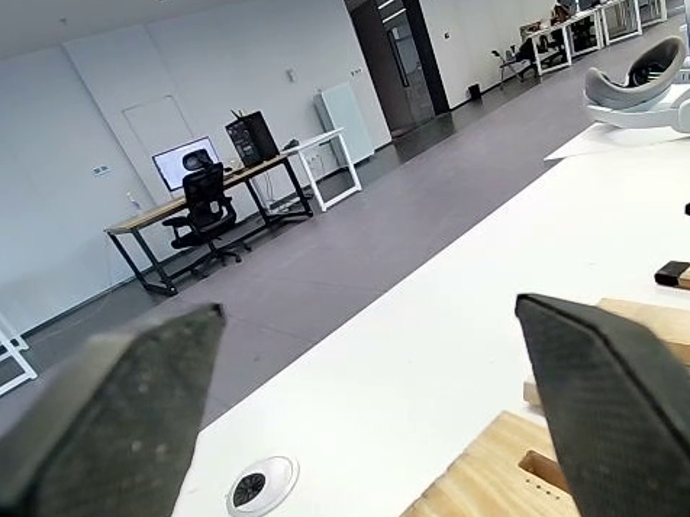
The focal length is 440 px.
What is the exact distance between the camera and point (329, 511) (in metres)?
0.288

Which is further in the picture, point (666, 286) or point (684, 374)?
point (666, 286)

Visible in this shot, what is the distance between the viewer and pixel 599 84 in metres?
0.841

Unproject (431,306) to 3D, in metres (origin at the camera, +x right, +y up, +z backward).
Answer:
(0.099, -0.055, -0.501)

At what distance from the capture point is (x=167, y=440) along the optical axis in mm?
71

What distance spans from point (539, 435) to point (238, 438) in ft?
0.888

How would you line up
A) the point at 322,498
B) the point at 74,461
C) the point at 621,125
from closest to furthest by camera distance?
the point at 74,461 → the point at 322,498 → the point at 621,125

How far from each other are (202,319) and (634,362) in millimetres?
75

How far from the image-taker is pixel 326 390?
420 mm

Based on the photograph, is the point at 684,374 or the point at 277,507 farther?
the point at 277,507

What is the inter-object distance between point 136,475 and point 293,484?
0.296 meters

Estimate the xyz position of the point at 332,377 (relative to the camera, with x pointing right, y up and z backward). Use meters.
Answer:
(-0.012, -0.121, -0.437)

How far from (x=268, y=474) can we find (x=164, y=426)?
1.018 feet

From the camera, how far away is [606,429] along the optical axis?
0.064 metres

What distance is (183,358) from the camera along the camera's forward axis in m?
0.080

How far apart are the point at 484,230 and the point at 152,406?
618mm

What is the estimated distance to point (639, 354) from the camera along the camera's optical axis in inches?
2.46

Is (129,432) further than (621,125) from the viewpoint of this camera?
No

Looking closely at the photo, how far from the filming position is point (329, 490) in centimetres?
30.7

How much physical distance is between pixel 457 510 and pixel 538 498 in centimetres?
4.0

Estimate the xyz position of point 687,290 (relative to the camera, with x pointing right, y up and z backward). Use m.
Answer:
(0.280, -0.027, -0.360)

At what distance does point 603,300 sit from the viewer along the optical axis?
35.0 centimetres

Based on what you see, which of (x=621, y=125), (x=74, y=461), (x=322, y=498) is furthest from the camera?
(x=621, y=125)
